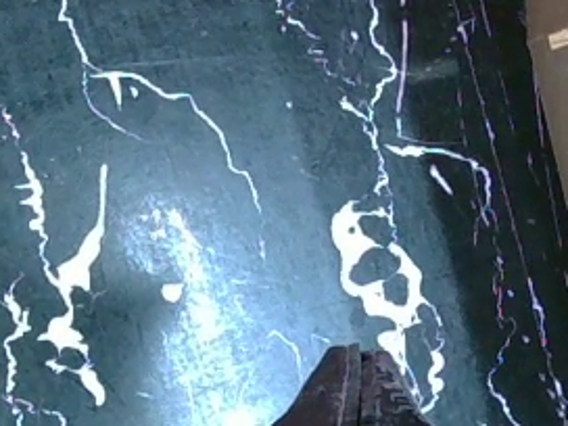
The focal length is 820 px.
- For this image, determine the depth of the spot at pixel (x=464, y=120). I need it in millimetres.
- ~260 mm
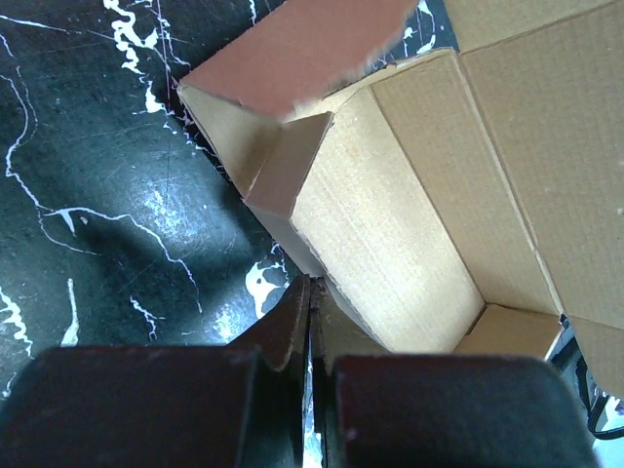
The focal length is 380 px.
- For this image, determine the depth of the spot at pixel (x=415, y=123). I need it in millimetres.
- ~190 mm
